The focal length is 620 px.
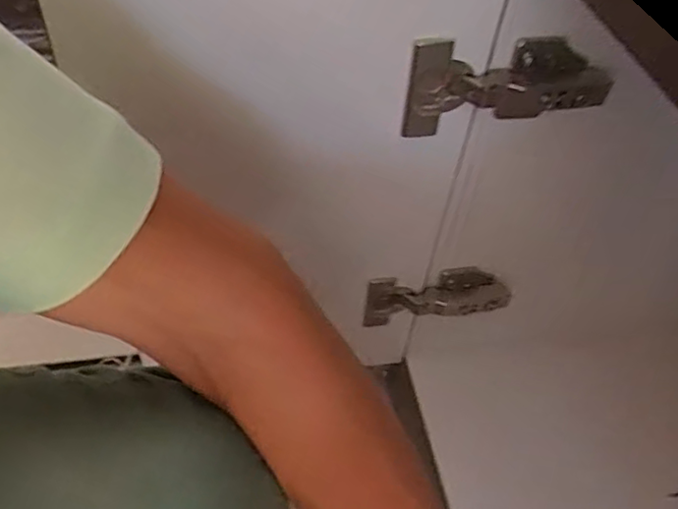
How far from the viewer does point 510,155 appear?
0.465 meters

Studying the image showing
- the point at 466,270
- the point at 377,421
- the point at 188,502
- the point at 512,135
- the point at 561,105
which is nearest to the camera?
the point at 188,502

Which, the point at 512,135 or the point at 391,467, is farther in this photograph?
the point at 512,135

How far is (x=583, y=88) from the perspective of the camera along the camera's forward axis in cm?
38.0

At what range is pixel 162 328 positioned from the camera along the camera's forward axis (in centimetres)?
22.5

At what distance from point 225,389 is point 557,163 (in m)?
0.344

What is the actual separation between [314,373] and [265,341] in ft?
0.081

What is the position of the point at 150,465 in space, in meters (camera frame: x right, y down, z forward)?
(-0.066, 0.074, 0.219)

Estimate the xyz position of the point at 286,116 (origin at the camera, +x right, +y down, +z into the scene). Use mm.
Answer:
(-37, -98, 441)

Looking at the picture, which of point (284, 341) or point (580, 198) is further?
point (580, 198)

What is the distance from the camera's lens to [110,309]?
0.219m

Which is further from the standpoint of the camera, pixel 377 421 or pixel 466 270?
pixel 466 270

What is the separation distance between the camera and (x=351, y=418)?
0.817 ft

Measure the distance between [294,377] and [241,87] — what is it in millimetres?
255

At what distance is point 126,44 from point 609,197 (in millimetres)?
404

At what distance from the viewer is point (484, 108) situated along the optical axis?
37.9 centimetres

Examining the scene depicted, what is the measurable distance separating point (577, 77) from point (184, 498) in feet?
1.066

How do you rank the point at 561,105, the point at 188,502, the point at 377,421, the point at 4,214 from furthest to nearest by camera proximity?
the point at 561,105
the point at 377,421
the point at 188,502
the point at 4,214

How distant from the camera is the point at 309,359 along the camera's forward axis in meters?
0.240

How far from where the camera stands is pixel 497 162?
18.75 inches

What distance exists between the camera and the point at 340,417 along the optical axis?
246 millimetres

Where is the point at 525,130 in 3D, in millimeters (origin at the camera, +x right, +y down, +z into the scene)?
(127, -85, 425)

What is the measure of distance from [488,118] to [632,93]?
9.3 centimetres
